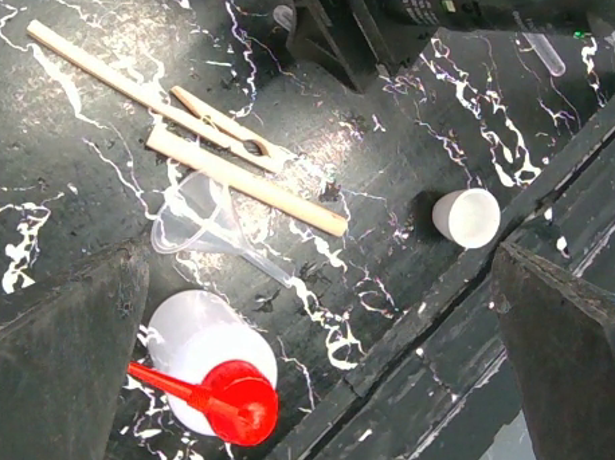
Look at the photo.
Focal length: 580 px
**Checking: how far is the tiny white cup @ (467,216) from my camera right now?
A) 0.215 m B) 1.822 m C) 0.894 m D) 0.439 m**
D

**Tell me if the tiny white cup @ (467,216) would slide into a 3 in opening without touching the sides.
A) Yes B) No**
A

